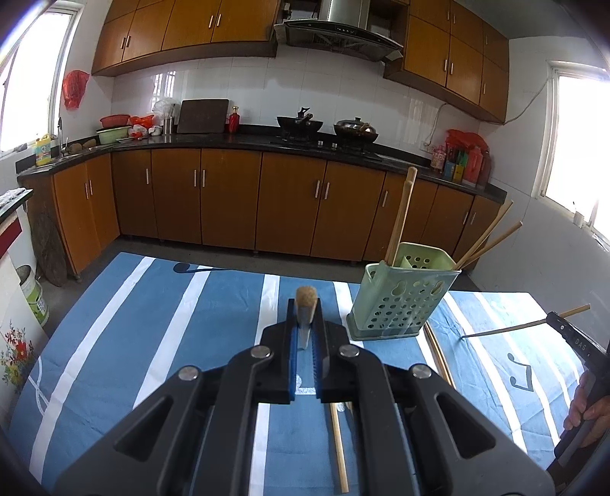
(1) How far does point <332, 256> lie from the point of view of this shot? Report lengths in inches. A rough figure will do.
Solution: 64 inches
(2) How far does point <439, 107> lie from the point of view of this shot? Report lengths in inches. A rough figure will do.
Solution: 61 inches
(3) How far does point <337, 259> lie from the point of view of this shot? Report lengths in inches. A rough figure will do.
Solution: 66 inches
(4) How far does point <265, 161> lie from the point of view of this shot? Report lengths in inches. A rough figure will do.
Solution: 50 inches
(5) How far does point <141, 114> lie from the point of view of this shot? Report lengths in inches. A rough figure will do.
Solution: 58 inches
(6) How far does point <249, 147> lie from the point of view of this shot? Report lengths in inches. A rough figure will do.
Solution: 48 inches
